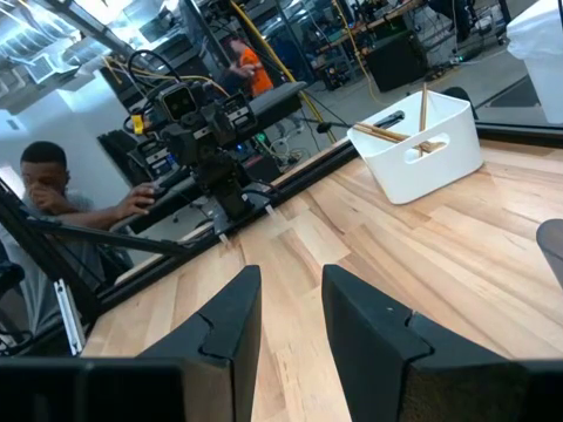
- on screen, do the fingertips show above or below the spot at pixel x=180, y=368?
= above
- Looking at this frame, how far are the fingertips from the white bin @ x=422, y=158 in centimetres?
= 40.8
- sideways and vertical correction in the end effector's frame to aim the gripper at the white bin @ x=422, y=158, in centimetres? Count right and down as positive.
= [18.5, 4.4]
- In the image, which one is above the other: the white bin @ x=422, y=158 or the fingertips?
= the white bin @ x=422, y=158
